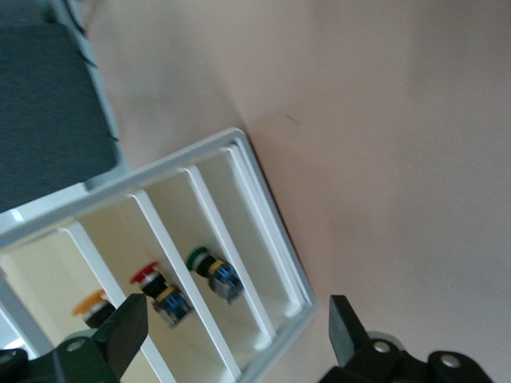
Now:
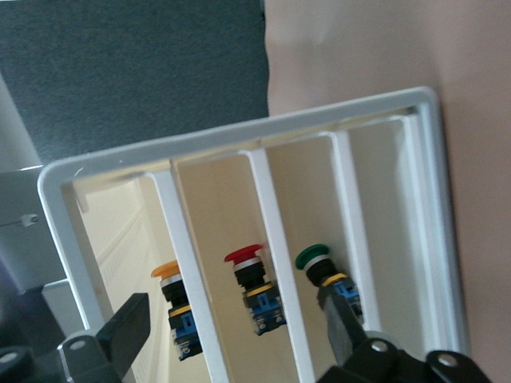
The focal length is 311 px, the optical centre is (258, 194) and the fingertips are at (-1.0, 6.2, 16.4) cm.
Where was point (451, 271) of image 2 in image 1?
[285, 239]
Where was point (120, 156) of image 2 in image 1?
[36, 222]
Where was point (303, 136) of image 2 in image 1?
[168, 174]
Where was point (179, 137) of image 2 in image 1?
[80, 197]
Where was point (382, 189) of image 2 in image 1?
[230, 197]
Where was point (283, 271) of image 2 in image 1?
[182, 273]
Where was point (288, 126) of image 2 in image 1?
[155, 170]
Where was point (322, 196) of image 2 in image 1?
[191, 212]
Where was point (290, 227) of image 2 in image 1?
[174, 241]
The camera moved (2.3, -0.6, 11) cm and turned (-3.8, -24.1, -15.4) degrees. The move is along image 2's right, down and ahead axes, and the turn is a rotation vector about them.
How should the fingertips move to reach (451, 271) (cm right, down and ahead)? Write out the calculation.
In image 1: (285, 239)
Lens distortion: small, but there's too little parallax to triangulate reliably
Depth by eye: about 26.9 cm
Right of the camera: about 17.0 cm
Down from the camera: about 6.7 cm
Offset = (right, down, depth) - fingertips = (17.0, 6.7, 26.9) - (-1.0, 6.2, 16.4) = (18.0, 0.5, 10.5) cm
Between the fingers? no
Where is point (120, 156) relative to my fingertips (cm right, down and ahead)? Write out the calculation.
In image 1: (36, 222)
Lens distortion: small
Without the rotation = (36, 222) rotated by (3.8, 24.1, 15.4) degrees = (197, 164)
Parallax in x = 197 - 120 = 77 px
Pixels from centre = 197 - 258 = -61 px
Depth = (focal length * move right - pixels from centre * move ahead) / parallax = (311 * 2.3 - (-61) * 11) / 77 = (715.3 - (-671)) / 77 = 1386.3 / 77 = 18.0 cm
Right of the camera = (x - centre x) * depth / focal length = (120 - 258) * 18.0 / 311 = -8.0 cm
Down from the camera = (y - centre y) * depth / focal length = (156 - 194) * 18.0 / 311 = -2.2 cm
Offset = (right, down, depth) - fingertips = (-8.0, -2.2, 18.0) - (-1.0, 6.2, 16.4) = (-7.0, -8.4, 1.6) cm
Between the fingers? no
